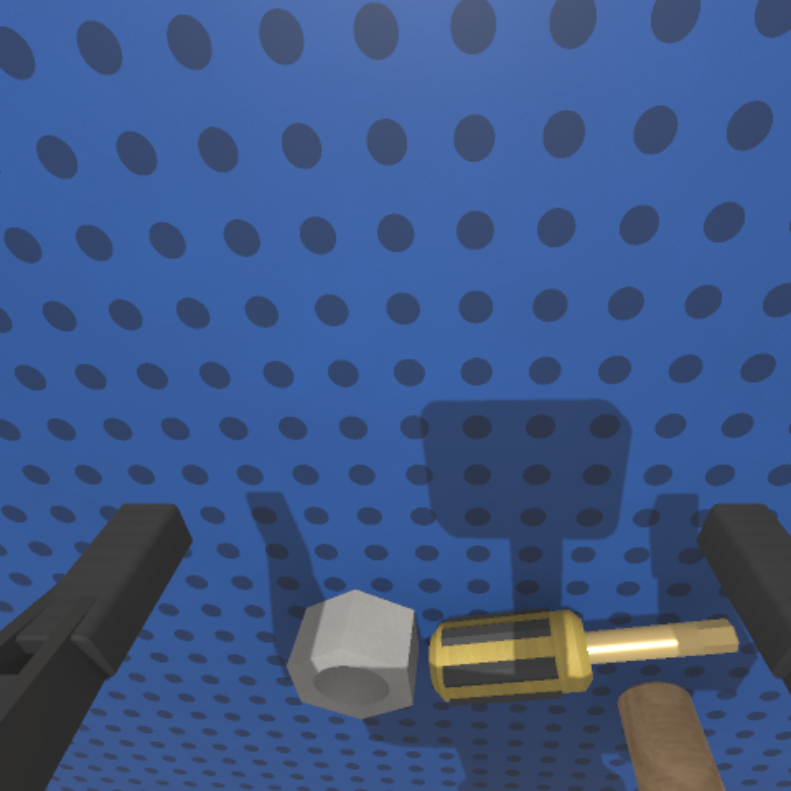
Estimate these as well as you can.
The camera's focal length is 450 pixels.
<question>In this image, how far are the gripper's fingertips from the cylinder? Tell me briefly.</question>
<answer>14.0 cm, roughly.</answer>
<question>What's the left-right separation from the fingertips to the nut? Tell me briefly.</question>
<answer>2.8 cm left.</answer>
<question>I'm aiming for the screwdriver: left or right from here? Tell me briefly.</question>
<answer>Should be right.</answer>
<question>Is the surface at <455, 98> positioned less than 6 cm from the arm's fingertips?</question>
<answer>No.</answer>
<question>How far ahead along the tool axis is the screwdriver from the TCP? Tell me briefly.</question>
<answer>1.0 cm in the pointing direction.</answer>
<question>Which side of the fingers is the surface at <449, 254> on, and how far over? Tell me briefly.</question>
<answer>Should be 0.1 cm right.</answer>
